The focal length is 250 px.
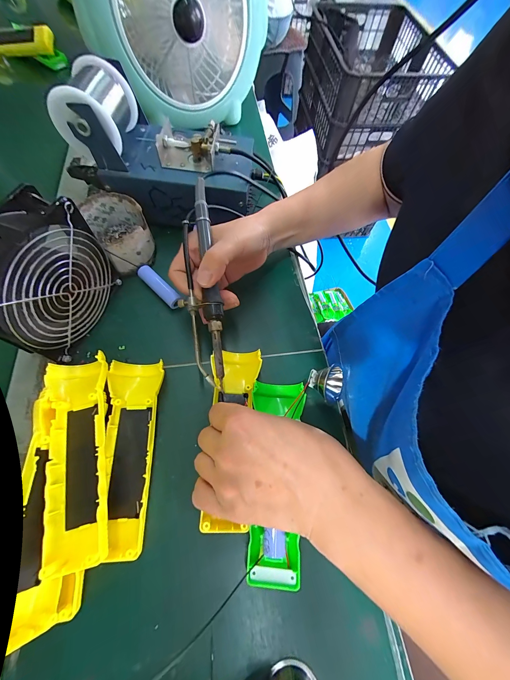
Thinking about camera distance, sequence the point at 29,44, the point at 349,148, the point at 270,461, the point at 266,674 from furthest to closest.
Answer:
the point at 349,148
the point at 29,44
the point at 266,674
the point at 270,461

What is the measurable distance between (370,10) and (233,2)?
1219 millimetres

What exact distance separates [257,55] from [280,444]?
605mm

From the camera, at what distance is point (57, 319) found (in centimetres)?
23.1

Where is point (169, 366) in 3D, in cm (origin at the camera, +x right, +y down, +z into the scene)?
(-9.5, 3.0, 27.3)

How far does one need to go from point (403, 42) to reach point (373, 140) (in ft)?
1.827

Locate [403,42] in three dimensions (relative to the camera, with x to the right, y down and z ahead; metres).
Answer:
(0.645, -1.293, 1.068)

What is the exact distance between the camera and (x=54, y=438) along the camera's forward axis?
0.208 m

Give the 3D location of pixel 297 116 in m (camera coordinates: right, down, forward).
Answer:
(0.234, -1.222, 1.345)

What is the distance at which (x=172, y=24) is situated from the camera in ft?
1.147

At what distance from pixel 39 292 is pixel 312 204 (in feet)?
0.951

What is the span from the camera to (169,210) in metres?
0.324

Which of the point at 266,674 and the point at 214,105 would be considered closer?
the point at 266,674

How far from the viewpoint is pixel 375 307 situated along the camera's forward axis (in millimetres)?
193

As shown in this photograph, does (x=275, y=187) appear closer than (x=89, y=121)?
No

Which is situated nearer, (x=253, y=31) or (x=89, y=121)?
(x=89, y=121)

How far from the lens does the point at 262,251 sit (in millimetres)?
276

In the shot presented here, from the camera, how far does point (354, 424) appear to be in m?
0.242

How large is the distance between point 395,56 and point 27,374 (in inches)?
68.71

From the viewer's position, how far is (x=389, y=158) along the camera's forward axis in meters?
0.277

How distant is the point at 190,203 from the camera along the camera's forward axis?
1.022ft

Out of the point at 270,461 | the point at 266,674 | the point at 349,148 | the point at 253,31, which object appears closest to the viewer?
the point at 270,461

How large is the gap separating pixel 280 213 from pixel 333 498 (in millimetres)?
271
